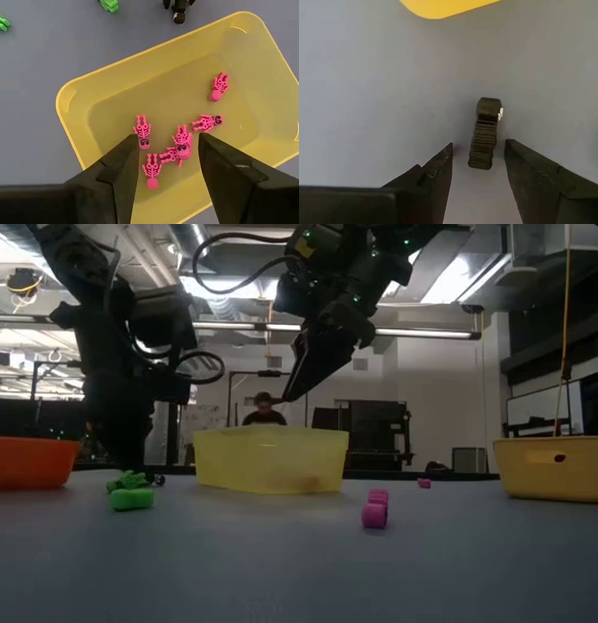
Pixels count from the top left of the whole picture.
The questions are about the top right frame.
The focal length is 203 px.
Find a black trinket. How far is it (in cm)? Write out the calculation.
Location: (483, 134)
Opposite edges: (480, 169), (491, 98)
Size in pixels = sqrt((491 - 480)^2 + (169 - 98)^2) = 72 px
Physical size: about 3.5 cm
Distance = focal length * physical size / size in pixels = 203 * 3.5 / 72 = 9.9 cm
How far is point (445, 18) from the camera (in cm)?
10.4
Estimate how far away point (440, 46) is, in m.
0.105
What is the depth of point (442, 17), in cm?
10.4
